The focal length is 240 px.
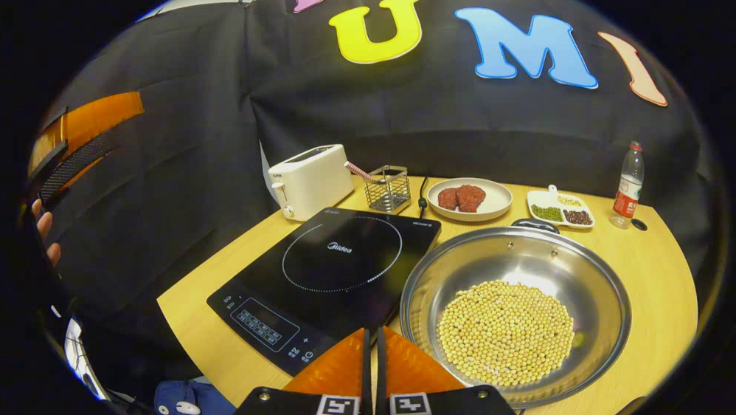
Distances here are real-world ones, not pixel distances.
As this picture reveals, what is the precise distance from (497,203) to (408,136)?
1.159ft

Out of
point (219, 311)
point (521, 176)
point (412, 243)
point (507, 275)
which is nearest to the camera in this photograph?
point (219, 311)

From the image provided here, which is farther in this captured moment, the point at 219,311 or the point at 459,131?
the point at 459,131

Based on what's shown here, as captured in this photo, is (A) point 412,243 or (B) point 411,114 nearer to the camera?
(A) point 412,243

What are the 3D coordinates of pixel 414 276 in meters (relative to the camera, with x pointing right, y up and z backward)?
(0.050, -0.083, -0.241)

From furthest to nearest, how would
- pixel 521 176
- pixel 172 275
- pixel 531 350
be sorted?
pixel 172 275 > pixel 521 176 > pixel 531 350

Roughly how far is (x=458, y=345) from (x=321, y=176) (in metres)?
0.512

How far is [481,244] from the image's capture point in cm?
28.6

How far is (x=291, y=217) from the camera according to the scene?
584mm

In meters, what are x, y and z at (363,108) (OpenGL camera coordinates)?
(-0.013, 0.370, -0.721)

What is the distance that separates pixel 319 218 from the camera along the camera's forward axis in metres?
0.463

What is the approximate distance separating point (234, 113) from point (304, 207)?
771mm

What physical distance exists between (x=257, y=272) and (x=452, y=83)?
0.669 metres

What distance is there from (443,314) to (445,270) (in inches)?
2.47

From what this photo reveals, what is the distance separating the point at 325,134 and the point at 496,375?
89.2cm

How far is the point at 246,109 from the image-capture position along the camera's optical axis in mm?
885

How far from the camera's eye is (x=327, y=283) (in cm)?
28.2

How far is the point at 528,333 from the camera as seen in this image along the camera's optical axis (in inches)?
7.32

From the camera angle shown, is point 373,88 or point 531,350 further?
point 373,88

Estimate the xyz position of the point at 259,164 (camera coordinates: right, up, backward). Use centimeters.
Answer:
(-49.9, 23.8, -101.0)

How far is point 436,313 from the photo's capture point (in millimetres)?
242

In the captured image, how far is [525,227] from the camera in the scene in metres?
0.273

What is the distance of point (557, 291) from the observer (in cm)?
22.3
